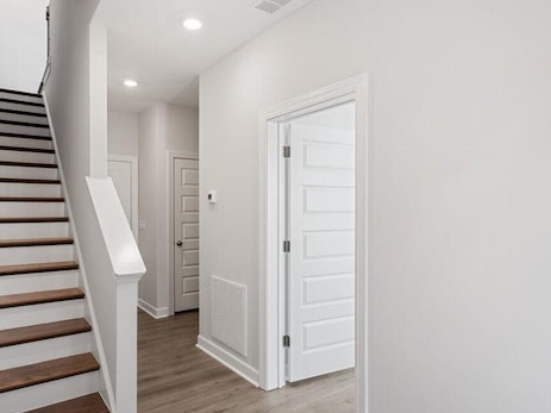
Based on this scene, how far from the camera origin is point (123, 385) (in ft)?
6.67

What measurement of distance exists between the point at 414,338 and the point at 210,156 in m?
2.39

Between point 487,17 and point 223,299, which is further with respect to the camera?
point 223,299

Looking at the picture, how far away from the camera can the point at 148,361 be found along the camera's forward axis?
10.6ft

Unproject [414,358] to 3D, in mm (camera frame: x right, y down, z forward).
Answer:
(676, 748, 1860)

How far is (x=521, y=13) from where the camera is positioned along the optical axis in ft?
5.07

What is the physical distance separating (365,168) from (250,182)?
3.71 feet

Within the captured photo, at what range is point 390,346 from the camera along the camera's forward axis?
77.6 inches

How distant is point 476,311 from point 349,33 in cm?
162

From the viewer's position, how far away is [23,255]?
2.76 meters

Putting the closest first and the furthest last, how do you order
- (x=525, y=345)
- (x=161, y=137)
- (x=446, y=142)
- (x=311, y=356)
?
(x=525, y=345)
(x=446, y=142)
(x=311, y=356)
(x=161, y=137)

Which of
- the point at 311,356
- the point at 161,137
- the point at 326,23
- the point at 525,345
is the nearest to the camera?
the point at 525,345

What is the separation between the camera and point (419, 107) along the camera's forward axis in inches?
73.8

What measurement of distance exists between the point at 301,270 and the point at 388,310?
39.4 inches

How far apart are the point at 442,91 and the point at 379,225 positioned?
706mm

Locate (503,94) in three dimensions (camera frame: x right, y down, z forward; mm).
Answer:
(897, -439, 1581)

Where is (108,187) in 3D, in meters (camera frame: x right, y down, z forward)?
(-1.18, -0.13, 2.56)

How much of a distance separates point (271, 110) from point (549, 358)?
2.11 m

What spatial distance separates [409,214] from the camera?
191 centimetres

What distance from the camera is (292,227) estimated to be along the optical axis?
9.41 feet

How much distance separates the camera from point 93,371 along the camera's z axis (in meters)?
2.24

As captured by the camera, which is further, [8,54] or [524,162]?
[8,54]

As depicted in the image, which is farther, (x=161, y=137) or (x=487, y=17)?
(x=161, y=137)
